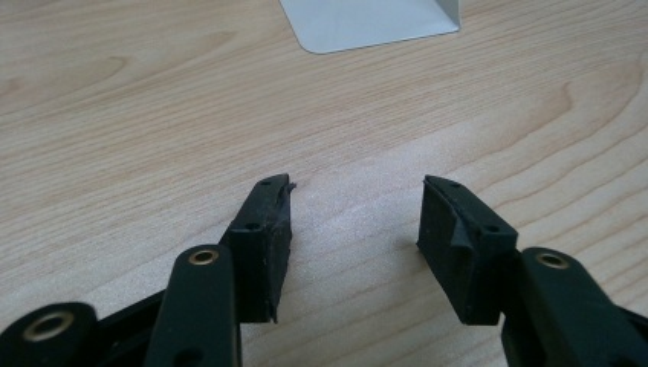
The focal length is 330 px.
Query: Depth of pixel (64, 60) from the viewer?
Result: Looks like 14.6 centimeters.
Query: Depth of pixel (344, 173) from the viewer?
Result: Looks like 12.3 centimeters.
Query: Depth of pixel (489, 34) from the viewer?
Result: Looks like 17.4 centimeters.
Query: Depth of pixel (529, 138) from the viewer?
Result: Looks like 13.7 centimeters.
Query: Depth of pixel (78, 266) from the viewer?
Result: Looks like 10.0 centimeters.
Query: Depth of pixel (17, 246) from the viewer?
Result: Looks like 10.2 centimeters.
